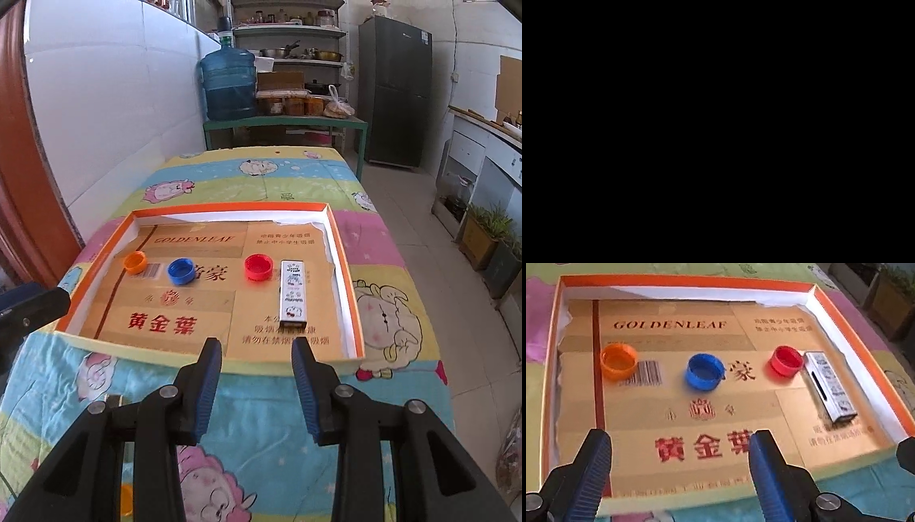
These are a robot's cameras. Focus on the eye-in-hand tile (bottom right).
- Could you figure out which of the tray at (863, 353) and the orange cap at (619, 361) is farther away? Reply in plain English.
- That's the tray.
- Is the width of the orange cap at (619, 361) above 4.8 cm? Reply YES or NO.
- NO
